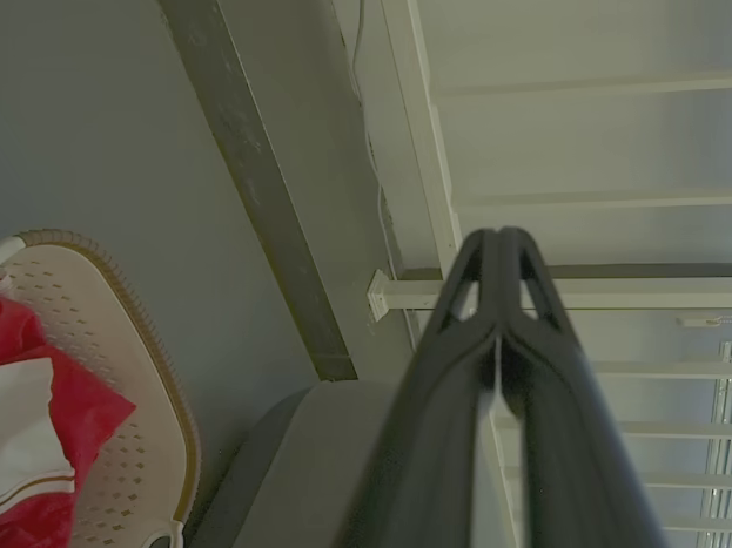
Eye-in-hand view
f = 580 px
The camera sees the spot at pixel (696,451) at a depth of one hundred nineteen centimetres.
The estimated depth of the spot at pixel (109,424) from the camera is fifty centimetres.
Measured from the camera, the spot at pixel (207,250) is seventy-seven centimetres away.
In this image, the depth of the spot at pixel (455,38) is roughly ninety-five centimetres.
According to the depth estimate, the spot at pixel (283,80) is seventy-nine centimetres from the camera.
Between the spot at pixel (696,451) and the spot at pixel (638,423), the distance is sixteen centimetres.
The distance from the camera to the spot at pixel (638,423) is one hundred eighteen centimetres.
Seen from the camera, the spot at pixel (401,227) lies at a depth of one hundred seventeen centimetres.
